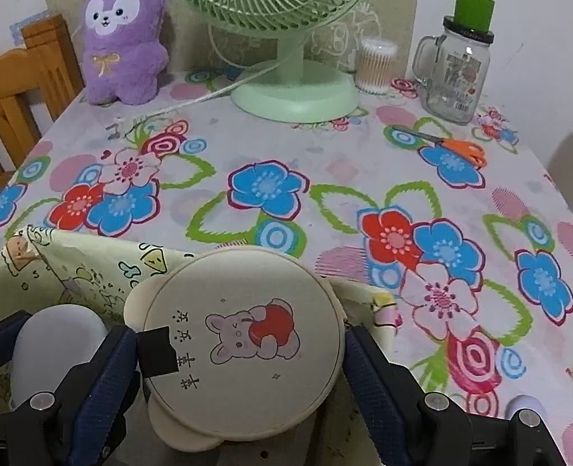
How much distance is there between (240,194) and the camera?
1.028 ft

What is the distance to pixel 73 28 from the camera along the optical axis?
16.58 inches

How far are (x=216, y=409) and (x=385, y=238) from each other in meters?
0.222

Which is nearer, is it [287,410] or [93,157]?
[287,410]

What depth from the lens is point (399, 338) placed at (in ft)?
0.743

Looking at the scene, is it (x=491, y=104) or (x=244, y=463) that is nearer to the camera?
(x=244, y=463)

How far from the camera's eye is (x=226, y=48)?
0.489 meters

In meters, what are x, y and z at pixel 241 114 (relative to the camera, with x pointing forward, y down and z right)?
(0.411, -0.147, -0.052)

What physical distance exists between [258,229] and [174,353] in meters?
0.182

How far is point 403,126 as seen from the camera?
0.413m

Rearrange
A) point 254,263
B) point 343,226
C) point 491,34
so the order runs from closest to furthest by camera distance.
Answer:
point 254,263 → point 343,226 → point 491,34

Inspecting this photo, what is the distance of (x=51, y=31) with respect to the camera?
1.246 ft

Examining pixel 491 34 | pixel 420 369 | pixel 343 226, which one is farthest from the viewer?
pixel 491 34

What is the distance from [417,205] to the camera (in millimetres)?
316

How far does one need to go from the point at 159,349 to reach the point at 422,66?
54.0 cm

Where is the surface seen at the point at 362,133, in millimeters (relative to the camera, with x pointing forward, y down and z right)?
(393, -116, 92)

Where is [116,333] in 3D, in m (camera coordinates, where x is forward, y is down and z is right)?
(0.100, 0.033, -0.055)

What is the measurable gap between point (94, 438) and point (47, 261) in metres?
0.136

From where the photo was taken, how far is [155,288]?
123 mm

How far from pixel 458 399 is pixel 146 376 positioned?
0.202m

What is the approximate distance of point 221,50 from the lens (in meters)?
0.490

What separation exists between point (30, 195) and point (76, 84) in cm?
27.7

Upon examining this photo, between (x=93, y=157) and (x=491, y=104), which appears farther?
(x=491, y=104)
